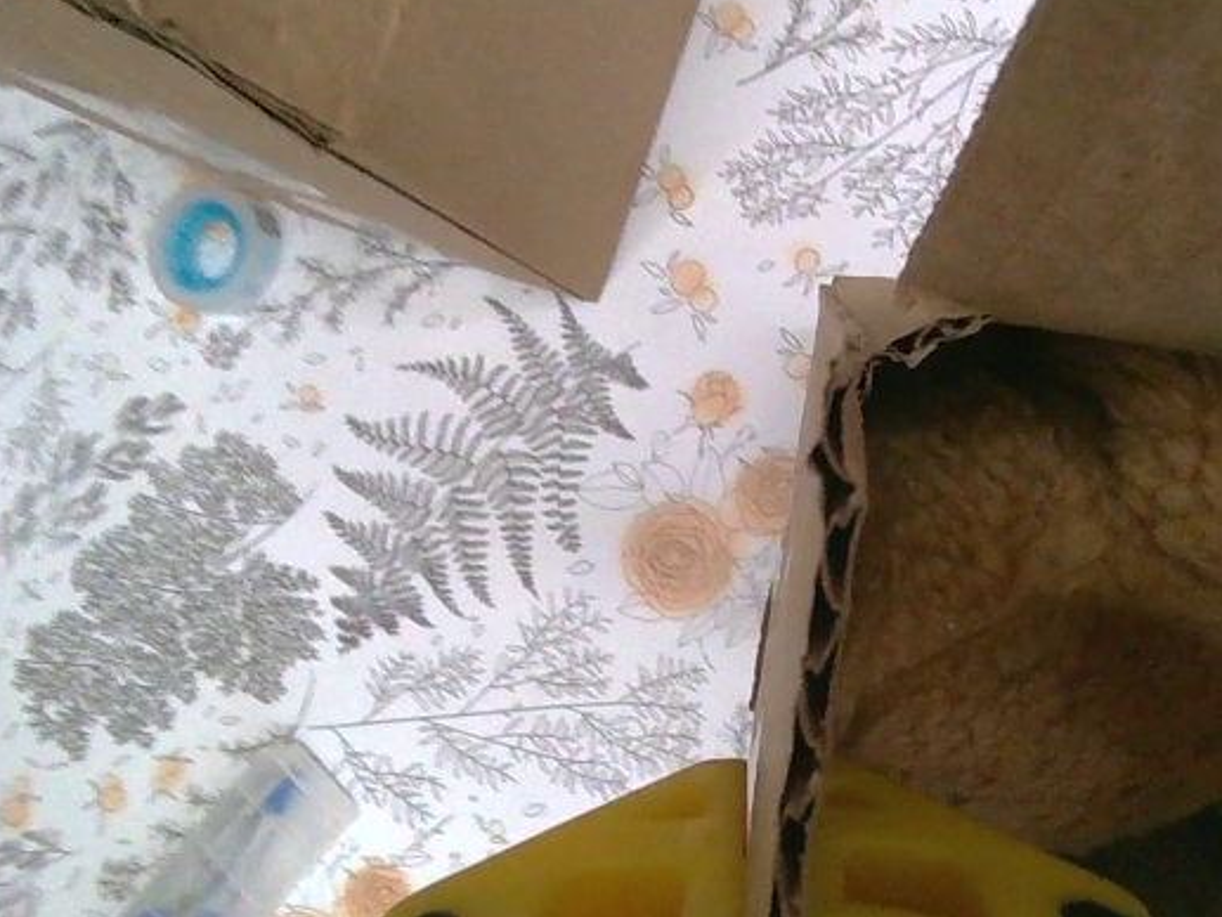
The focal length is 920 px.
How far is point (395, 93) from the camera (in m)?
0.185
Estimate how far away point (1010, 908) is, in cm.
6.3
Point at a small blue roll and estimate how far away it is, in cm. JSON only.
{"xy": [216, 242], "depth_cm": 35.4}
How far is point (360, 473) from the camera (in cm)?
35.3
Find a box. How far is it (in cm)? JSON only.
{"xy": [362, 57], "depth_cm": 17.2}
